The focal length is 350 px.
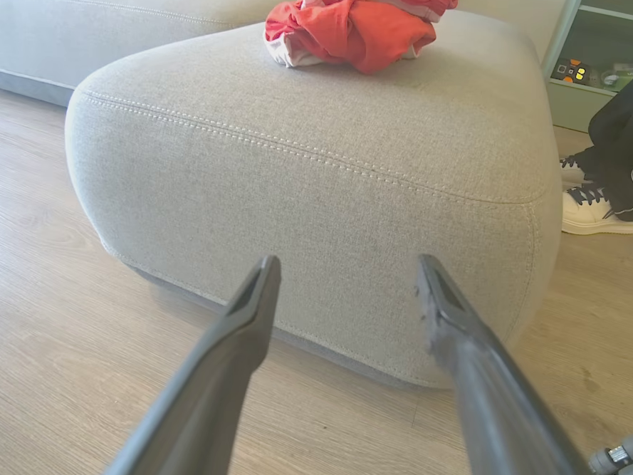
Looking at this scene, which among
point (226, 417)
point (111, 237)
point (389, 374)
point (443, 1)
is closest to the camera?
point (226, 417)

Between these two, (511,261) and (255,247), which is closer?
(511,261)

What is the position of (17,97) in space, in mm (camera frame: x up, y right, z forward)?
(451, -959, 1176)

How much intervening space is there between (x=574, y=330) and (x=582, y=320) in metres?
0.038

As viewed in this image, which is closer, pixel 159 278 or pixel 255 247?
pixel 255 247

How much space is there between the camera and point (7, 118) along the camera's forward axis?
1062 millimetres

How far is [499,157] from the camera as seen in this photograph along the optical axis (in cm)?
28.3

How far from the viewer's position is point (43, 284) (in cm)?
62.2

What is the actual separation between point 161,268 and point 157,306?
157mm

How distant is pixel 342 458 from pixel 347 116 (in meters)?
0.394

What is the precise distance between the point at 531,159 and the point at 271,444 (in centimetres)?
43.1

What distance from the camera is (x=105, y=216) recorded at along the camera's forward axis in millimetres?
460

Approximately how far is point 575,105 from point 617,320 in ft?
3.813

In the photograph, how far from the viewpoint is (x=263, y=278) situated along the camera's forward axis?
9.4 cm

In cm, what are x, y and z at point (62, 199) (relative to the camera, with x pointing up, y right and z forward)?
(8.4, -54.6, 80.3)

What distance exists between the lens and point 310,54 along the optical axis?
14.60 inches

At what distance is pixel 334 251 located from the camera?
1.039ft

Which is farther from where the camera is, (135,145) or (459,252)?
(135,145)

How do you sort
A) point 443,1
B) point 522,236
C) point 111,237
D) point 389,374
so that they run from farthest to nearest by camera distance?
point 111,237, point 389,374, point 443,1, point 522,236

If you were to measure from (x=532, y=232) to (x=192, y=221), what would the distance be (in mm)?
328

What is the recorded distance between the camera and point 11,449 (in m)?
0.432

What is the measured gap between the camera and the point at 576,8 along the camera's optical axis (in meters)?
1.202

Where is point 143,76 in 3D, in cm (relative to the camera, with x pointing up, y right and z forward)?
(17.4, -18.6, 38.9)
